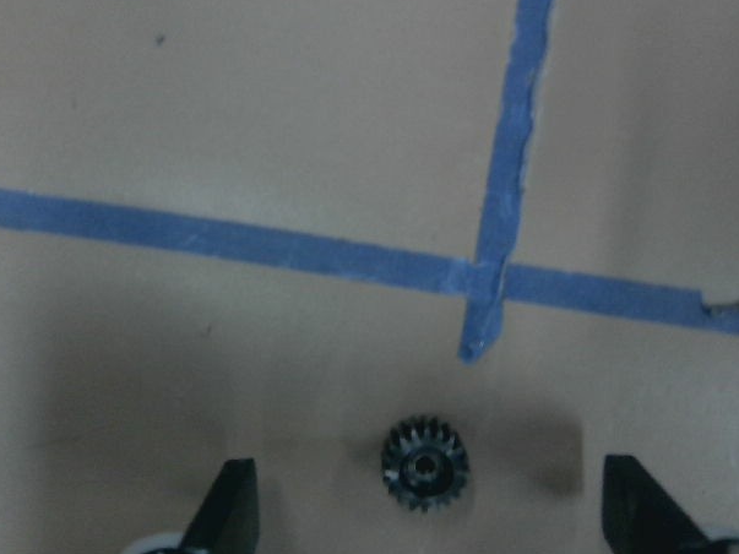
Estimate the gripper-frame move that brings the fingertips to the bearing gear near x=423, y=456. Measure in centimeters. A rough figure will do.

Left: 0 cm, up: 1 cm and back: 1 cm

